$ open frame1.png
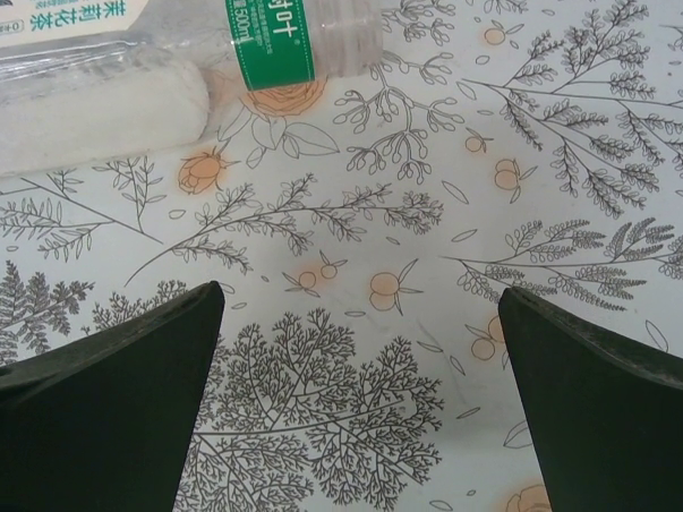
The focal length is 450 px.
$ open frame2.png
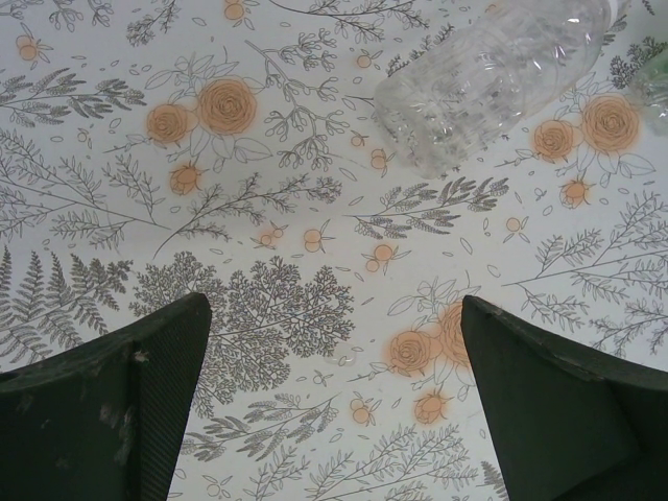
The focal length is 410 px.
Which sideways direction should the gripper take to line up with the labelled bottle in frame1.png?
left

